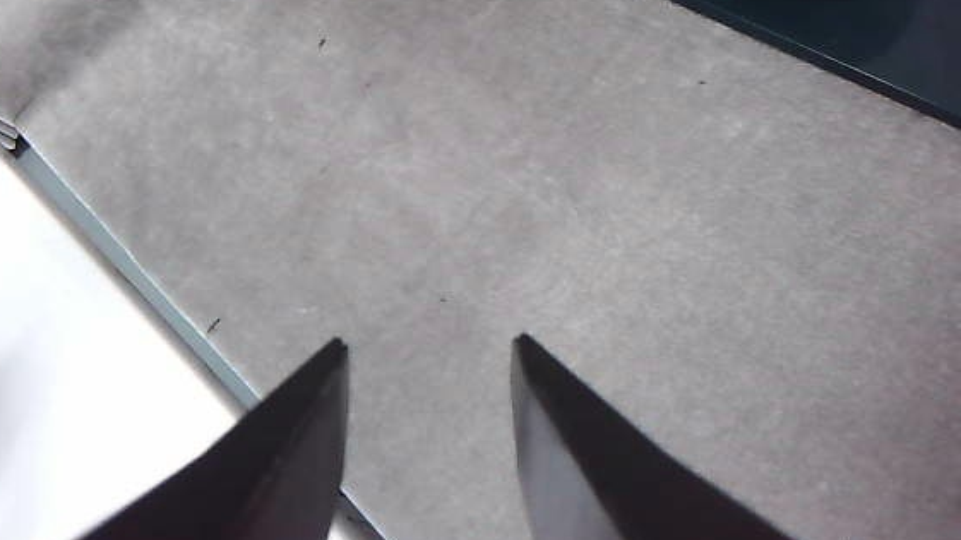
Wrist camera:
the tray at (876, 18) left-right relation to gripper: right
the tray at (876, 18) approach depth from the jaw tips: 0.20 m
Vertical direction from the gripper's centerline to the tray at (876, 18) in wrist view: up
